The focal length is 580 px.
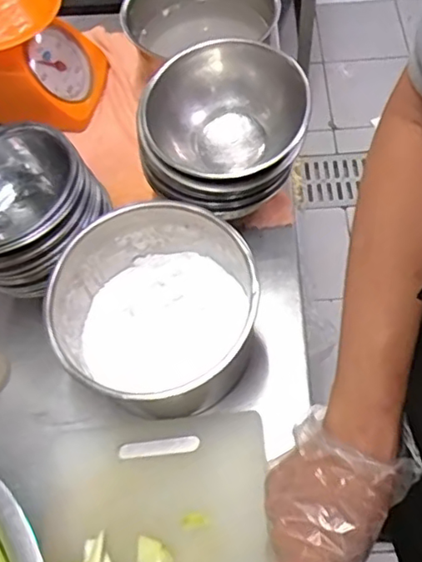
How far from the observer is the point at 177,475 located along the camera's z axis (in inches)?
22.63

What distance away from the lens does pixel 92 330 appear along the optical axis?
0.64 meters

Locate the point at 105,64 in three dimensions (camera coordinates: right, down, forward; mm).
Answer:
(-160, -328, 873)

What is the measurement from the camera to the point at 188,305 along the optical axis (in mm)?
658

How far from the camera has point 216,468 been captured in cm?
57.2

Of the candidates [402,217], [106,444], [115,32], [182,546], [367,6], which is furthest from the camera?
[367,6]

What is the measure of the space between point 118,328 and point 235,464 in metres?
0.19

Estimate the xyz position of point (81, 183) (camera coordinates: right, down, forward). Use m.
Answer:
(-0.129, -0.099, 0.587)

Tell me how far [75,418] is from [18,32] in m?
0.46

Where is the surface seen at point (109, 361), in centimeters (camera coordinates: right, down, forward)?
(-10.5, 8.3, 62.6)

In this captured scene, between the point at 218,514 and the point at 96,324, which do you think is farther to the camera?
the point at 96,324

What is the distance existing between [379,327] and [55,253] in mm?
323

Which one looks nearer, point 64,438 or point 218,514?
point 218,514

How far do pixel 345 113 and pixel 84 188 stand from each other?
1.60 m

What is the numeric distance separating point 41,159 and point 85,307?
0.544 ft

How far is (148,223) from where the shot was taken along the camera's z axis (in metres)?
0.62

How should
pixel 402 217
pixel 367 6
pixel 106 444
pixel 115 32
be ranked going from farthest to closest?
1. pixel 367 6
2. pixel 115 32
3. pixel 106 444
4. pixel 402 217

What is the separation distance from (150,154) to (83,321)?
0.637 feet

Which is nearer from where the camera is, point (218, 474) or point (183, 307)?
point (218, 474)

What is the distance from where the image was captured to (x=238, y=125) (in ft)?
2.18

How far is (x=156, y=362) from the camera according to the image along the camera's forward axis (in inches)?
24.86

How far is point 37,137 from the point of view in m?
0.62

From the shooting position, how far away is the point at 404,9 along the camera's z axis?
232.1 centimetres
